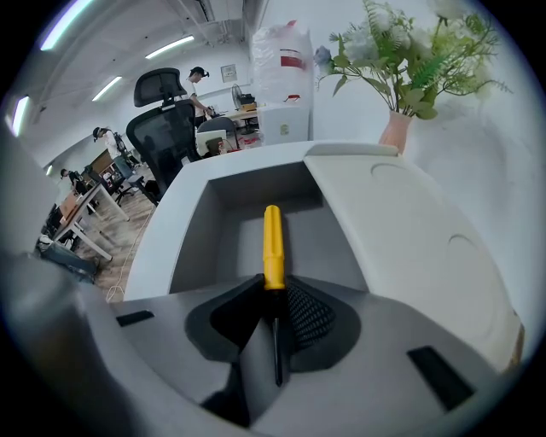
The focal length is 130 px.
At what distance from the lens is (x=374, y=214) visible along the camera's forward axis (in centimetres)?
7.4

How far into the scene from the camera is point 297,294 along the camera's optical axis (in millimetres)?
87

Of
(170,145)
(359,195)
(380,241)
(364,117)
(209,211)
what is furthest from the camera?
(170,145)

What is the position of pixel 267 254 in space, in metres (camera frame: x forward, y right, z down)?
(0.118, -0.007, 0.036)

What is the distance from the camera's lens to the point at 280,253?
0.12 metres

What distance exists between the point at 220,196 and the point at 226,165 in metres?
0.19

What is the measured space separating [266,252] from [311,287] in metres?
0.05

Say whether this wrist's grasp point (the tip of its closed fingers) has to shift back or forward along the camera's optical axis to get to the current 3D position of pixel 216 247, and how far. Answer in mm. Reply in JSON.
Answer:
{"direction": "forward", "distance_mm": 33}

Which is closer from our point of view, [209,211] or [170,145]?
[209,211]

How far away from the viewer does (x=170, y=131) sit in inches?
24.29

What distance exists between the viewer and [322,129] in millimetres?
624

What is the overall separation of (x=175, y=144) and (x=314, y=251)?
1.07 meters

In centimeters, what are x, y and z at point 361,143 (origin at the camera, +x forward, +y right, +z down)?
(12.5, 10.2, -8.6)

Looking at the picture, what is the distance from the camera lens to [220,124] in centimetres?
125.4

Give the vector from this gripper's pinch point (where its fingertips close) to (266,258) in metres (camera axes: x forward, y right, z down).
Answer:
(0.010, -0.001, -0.014)

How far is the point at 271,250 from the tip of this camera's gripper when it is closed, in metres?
0.03

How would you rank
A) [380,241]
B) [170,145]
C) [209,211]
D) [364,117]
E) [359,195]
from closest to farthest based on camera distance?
[380,241] → [359,195] → [209,211] → [364,117] → [170,145]

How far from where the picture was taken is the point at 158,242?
16.2 cm

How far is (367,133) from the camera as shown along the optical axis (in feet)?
1.15

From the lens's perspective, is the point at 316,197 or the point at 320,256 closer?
the point at 320,256

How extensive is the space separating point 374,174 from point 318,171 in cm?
5.6

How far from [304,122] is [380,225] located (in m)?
0.88

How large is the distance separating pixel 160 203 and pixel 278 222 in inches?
10.67

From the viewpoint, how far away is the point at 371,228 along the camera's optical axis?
0.224 feet

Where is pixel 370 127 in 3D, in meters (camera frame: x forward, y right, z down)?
(0.327, 0.324, -0.301)

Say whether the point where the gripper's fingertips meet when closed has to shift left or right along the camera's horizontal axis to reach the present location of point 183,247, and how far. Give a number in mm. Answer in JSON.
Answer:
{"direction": "left", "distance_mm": 66}

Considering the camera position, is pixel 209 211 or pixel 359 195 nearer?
pixel 359 195
